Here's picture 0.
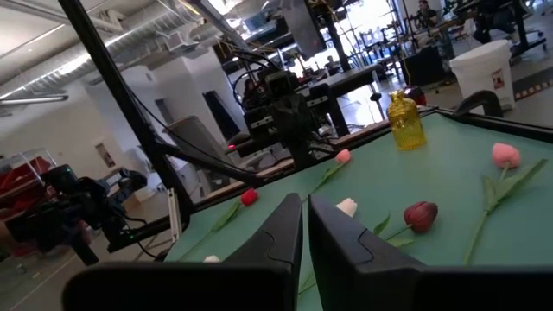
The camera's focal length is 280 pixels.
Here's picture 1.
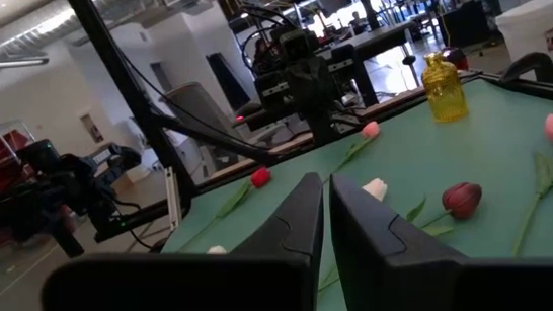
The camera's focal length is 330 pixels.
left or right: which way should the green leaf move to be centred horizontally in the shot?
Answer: Left
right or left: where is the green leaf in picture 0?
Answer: Right
